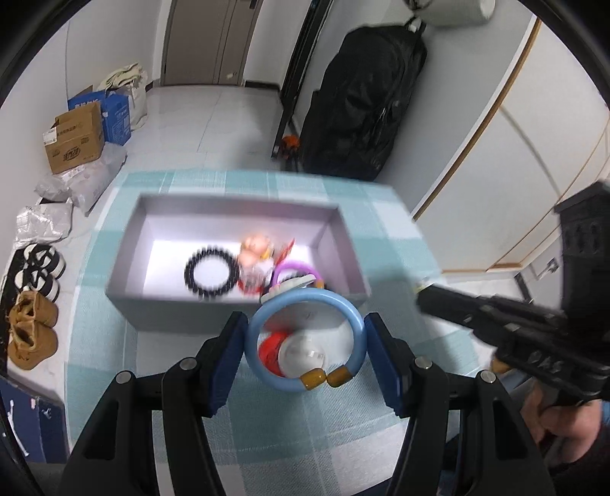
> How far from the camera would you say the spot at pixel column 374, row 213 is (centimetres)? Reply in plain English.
Depth: 32.7 centimeters.
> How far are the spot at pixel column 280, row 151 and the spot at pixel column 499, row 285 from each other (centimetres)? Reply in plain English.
I get 150.6 centimeters.
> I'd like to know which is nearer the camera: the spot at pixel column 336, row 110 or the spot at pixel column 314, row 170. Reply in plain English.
The spot at pixel column 336, row 110 is the nearer one.
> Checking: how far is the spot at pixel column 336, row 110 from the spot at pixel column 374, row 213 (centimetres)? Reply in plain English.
Best guess: 25.9 centimeters.
